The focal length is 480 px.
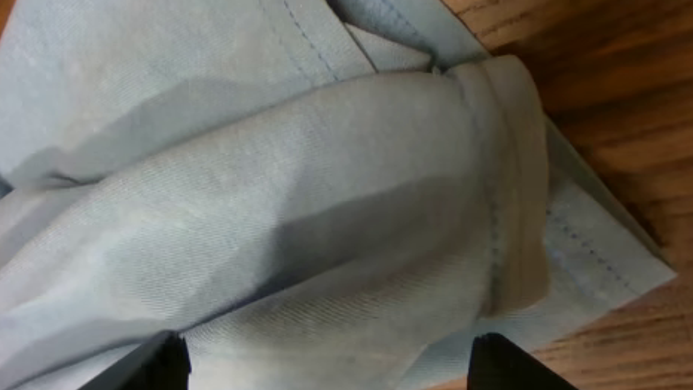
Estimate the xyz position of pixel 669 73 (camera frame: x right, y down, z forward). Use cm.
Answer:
(7.0, -2.6, 10.6)

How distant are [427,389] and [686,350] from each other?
7.4 centimetres

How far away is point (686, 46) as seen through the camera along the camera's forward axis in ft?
0.339

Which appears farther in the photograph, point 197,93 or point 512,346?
point 197,93

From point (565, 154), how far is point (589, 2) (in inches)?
1.34

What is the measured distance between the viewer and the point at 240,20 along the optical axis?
124mm

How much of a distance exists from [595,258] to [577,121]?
32 mm

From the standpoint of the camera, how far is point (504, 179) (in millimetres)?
110

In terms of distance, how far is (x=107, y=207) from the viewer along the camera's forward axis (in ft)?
0.477

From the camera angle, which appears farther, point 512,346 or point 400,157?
point 400,157

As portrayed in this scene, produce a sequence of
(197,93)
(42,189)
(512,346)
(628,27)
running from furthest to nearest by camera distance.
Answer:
(42,189), (197,93), (628,27), (512,346)

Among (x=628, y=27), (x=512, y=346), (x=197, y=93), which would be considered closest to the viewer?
(x=512, y=346)

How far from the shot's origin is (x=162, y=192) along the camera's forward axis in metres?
0.137

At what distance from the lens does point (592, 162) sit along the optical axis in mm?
119

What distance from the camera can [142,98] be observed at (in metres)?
0.143

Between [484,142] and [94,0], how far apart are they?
116mm

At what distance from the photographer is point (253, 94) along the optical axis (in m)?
0.131

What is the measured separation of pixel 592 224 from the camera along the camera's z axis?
111 millimetres

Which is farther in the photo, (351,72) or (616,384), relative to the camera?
(616,384)

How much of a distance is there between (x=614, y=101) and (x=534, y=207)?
30 mm

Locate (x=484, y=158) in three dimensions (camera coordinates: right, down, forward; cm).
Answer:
(3.1, -0.8, 11.0)

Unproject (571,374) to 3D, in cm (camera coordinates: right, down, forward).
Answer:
(6.6, 5.2, 14.4)
